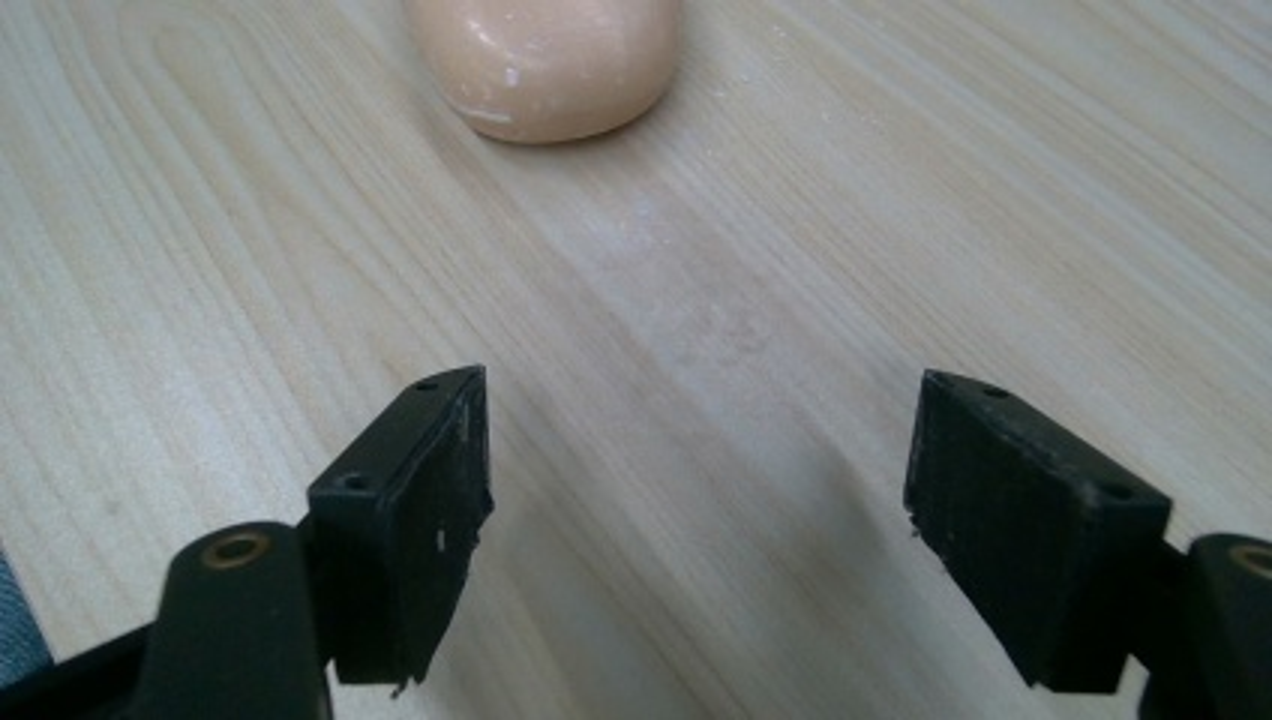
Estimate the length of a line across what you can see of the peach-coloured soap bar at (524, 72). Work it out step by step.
Actual size: about 4.8 cm
Endpoints: (433, 72), (673, 72)
Size in pixels = 673 - 433 = 240 px
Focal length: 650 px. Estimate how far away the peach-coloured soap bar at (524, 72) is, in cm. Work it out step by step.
Distance from the camera = focal length * actual size / size in pixels = 650 * 4.8 / 240 = 13.0 cm
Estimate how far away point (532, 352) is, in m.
0.125
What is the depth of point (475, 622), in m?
0.109
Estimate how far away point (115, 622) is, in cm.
10.8
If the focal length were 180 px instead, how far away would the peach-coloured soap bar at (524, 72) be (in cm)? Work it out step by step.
Distance from the camera = focal length * actual size / size in pixels = 180 * 4.8 / 240 = 3.6 cm
